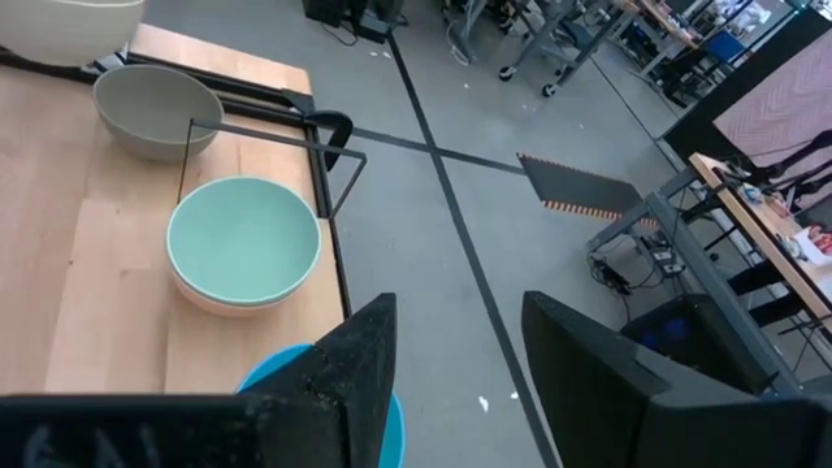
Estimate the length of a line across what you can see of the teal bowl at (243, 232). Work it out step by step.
Real size ≈ 14.7 cm
Edge pixels: (167, 241), (320, 241)
Size in the image = 320 − 167 = 153 px
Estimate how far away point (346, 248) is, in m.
1.784
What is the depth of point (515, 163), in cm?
294.0
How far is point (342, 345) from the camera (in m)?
0.074
